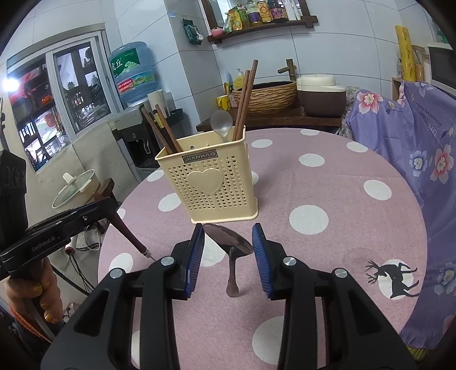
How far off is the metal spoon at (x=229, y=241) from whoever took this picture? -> 4.9 in.
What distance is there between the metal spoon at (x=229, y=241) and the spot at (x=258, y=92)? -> 31.7 in.
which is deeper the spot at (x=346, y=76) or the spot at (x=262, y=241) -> The spot at (x=346, y=76).
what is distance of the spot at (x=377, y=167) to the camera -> 12.6 in.
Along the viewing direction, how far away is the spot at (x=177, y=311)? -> 7.7 in.
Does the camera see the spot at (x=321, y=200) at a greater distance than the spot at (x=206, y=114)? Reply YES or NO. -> NO.
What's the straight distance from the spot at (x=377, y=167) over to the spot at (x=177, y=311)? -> 20.5 in.
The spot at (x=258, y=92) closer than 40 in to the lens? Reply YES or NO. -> YES.
